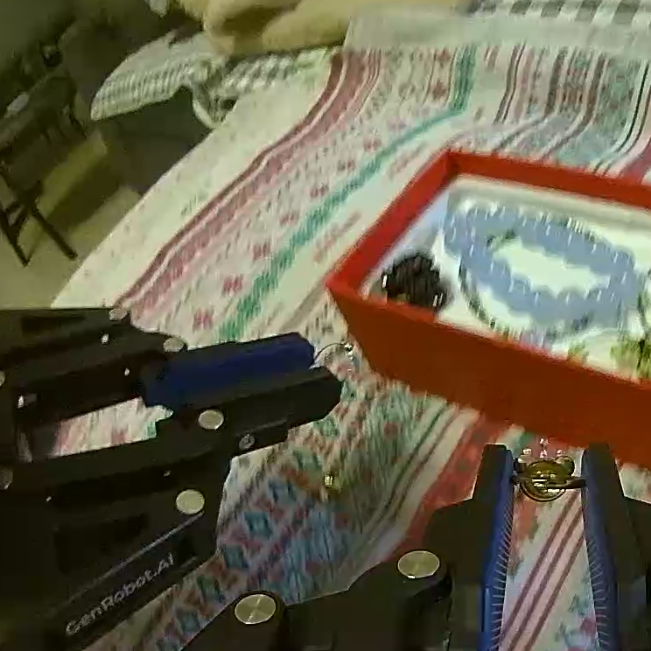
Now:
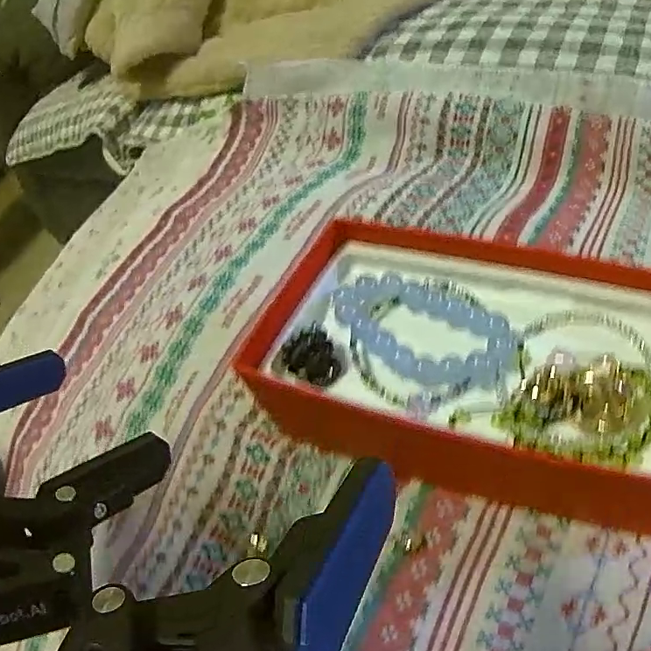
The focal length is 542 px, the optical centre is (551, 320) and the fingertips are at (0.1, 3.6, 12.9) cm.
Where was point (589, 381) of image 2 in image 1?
out of view
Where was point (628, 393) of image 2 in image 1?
out of view
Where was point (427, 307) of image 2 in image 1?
[544, 242]
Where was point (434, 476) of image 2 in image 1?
[541, 419]
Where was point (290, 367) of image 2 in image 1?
[390, 292]
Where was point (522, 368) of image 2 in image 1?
[643, 311]
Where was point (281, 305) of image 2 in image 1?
[383, 234]
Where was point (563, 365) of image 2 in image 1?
out of view
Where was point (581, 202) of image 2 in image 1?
out of view
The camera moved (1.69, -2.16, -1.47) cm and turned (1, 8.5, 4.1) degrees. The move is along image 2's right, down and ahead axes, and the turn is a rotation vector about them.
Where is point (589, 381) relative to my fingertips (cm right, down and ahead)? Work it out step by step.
In image 1: out of view, so can't triangulate
Depth ~ 21.3 cm
Right of the camera = (x - centre x) * depth / focal length = (589 - 551) * 21.3 / 542 = 1.5 cm
Down from the camera = (y - centre y) * depth / focal length = (381 - 320) * 21.3 / 542 = 2.4 cm
Offset = (right, down, depth) - fingertips = (1.5, 2.4, 21.3) - (0.1, 3.6, 12.9) = (1.4, -1.2, 8.4) cm
Between the fingers? no
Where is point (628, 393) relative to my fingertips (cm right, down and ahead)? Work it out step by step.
In image 1: out of view, so can't triangulate
Depth ~ 20.8 cm
Right of the camera = (x - centre x) * depth / focal length = (628 - 551) * 20.8 / 542 = 3.0 cm
Down from the camera = (y - centre y) * depth / focal length = (393 - 320) * 20.8 / 542 = 2.8 cm
Offset = (right, down, depth) - fingertips = (3.0, 2.8, 20.8) - (0.1, 3.6, 12.9) = (2.9, -0.8, 7.9) cm
Between the fingers? no
